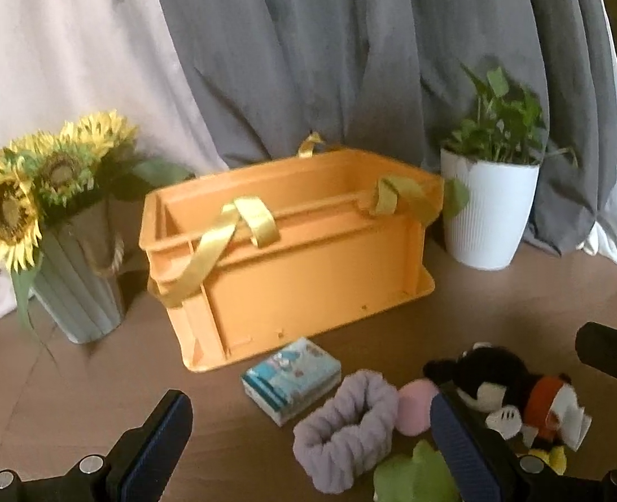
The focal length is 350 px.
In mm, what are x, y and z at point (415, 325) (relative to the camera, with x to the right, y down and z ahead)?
(113, 76, 347)

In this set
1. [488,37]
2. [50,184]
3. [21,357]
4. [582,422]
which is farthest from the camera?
[488,37]

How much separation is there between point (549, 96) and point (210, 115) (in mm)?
522

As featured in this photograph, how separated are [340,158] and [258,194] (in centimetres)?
12.2

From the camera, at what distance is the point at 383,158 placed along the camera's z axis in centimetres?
41.6

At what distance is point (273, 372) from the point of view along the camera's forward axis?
0.27 m

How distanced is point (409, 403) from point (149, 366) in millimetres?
263

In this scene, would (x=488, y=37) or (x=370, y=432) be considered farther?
(x=488, y=37)

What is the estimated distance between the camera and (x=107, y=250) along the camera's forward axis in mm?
357

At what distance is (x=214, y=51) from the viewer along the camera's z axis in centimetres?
40.0

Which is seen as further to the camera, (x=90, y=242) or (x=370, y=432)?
(x=90, y=242)

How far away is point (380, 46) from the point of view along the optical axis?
1.258ft

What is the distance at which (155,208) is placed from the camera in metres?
0.33

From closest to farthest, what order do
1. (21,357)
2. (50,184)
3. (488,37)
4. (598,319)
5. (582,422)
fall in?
(582,422) < (50,184) < (598,319) < (21,357) < (488,37)

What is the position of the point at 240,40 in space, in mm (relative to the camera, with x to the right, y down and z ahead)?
(-85, -273, 380)

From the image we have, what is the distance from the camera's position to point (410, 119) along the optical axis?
17.87 inches

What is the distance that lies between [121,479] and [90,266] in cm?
33.6

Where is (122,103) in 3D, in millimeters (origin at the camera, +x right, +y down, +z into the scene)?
(-245, -206, 387)

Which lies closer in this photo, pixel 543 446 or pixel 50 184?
pixel 543 446

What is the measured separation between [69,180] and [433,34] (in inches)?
20.31

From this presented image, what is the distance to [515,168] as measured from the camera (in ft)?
1.14

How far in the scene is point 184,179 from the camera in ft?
1.43

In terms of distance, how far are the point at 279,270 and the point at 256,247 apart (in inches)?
1.43
